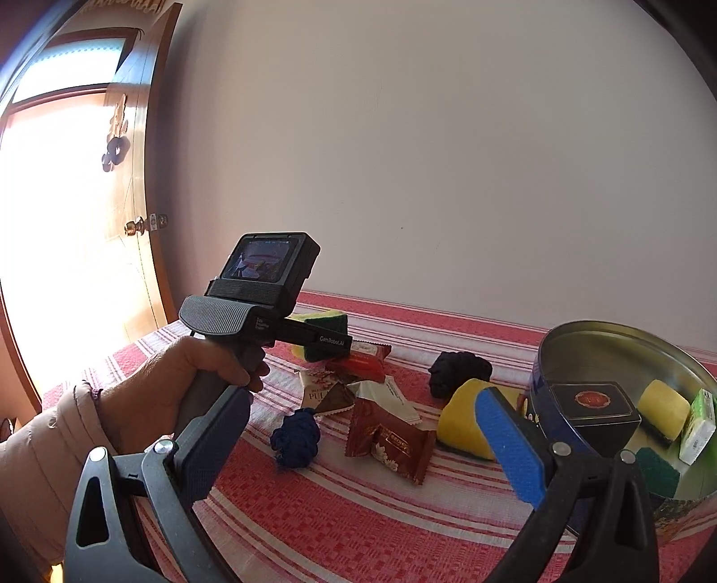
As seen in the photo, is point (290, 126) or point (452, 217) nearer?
point (452, 217)

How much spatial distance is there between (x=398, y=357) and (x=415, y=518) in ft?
0.646

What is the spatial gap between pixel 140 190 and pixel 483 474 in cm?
105.0

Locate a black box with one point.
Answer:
[591, 403]

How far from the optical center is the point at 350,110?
1.347ft

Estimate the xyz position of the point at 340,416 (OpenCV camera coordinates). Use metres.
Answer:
(-0.018, 0.093, 0.223)

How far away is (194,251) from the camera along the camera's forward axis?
0.765 m

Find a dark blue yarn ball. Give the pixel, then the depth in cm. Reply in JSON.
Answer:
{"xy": [295, 440], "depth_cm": 17.4}

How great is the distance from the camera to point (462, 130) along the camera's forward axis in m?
0.346

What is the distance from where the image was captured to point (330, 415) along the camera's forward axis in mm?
225

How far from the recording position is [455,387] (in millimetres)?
231

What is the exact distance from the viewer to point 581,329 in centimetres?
23.8

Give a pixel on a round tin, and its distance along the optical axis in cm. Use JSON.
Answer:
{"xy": [559, 340], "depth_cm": 23.5}

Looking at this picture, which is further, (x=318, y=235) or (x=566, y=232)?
(x=318, y=235)

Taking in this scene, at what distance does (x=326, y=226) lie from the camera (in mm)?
525

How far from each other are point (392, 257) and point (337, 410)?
0.320 m

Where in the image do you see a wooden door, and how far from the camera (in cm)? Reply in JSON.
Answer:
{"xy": [134, 202], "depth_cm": 65.4}

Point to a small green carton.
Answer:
(699,425)

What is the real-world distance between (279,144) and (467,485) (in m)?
0.636

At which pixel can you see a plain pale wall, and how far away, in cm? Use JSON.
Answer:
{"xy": [448, 157], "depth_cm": 37.5}

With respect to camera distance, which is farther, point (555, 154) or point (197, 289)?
point (197, 289)

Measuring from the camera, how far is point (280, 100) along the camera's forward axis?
18.04 inches

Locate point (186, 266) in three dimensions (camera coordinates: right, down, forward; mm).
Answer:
(-611, -143, 818)
